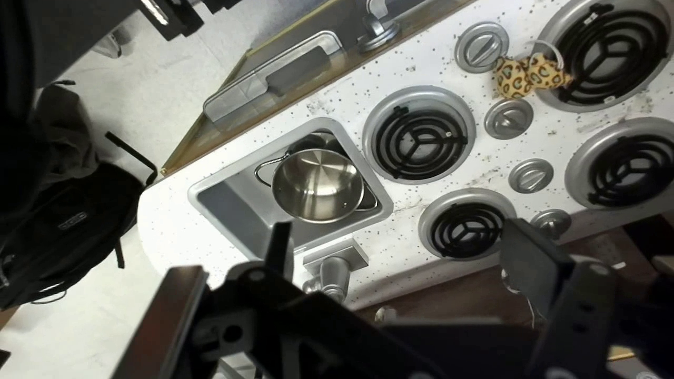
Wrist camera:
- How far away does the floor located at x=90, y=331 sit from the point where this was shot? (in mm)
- 1913 mm
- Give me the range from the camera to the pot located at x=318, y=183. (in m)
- 0.568 m
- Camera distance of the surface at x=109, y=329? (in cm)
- 189.2 cm
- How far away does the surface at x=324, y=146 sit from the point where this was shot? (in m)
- 0.508 m
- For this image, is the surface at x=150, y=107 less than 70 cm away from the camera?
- no
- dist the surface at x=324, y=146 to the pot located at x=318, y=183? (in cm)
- 7.8 cm
